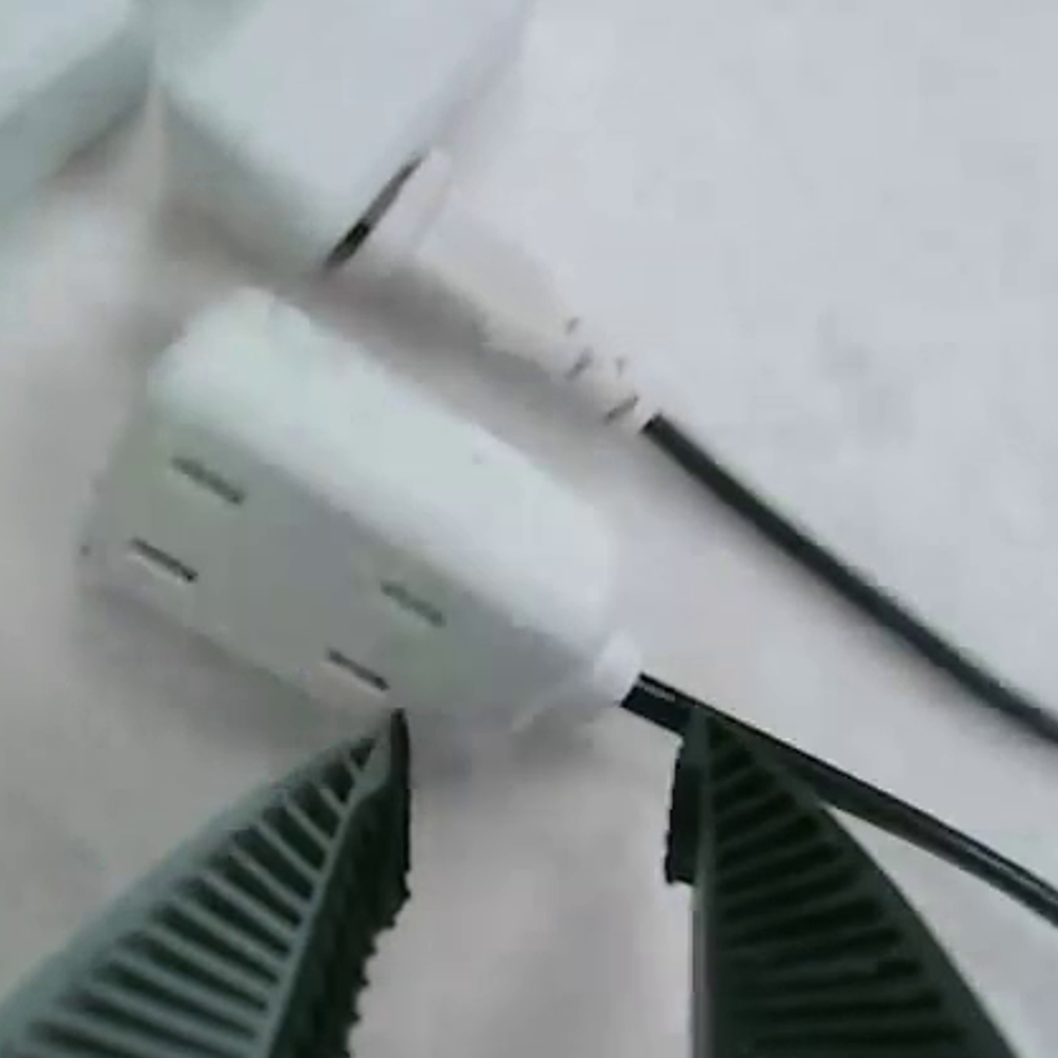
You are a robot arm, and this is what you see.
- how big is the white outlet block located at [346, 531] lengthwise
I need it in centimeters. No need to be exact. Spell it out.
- Six centimetres.
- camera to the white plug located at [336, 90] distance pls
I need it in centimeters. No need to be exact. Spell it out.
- Ten centimetres.
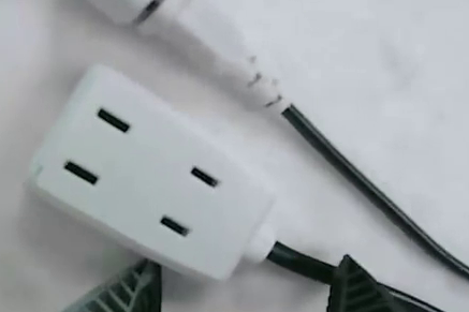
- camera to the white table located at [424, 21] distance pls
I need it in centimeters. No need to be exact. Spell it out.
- Twelve centimetres.
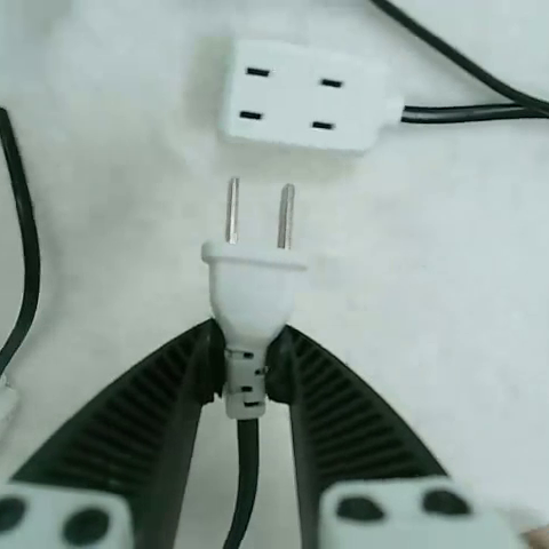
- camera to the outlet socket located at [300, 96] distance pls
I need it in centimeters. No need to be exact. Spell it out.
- Fifteen centimetres.
